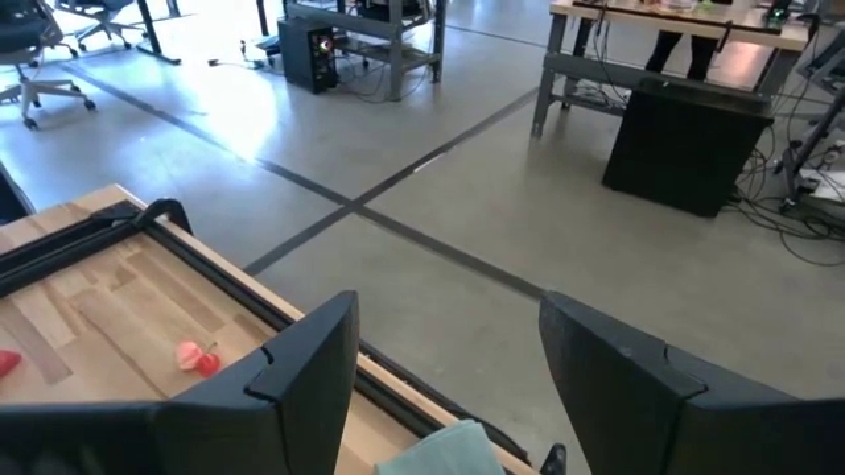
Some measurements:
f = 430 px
(1) Robot, is the teal cloth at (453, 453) under 0.1 m from your finger tips? (yes/no)
Solution: no
